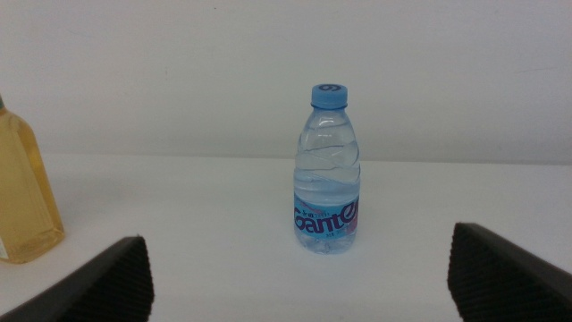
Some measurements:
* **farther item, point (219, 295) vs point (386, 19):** point (386, 19)
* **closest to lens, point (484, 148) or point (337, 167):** point (337, 167)
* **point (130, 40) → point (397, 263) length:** 48.4cm
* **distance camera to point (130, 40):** 60.2cm
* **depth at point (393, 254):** 40.2cm
